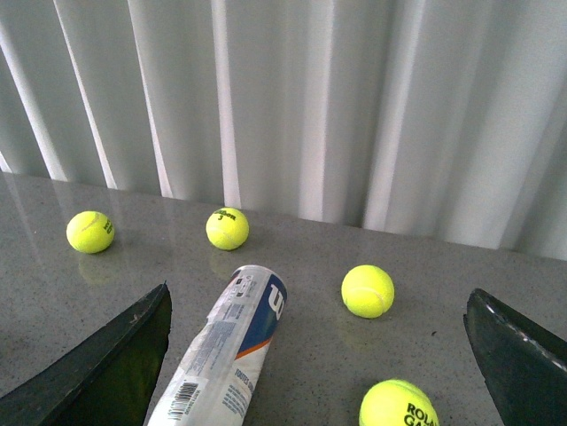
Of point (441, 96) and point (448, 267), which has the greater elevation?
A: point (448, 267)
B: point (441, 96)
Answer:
B
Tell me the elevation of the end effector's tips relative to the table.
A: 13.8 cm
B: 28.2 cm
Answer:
B
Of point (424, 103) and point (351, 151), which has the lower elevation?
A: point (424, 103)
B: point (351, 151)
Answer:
B
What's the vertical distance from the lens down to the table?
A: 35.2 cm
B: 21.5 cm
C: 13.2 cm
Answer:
A
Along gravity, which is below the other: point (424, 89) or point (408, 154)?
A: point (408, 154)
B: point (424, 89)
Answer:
A
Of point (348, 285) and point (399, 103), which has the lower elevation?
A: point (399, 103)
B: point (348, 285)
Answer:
B
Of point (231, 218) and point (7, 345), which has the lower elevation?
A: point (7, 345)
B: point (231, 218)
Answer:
A
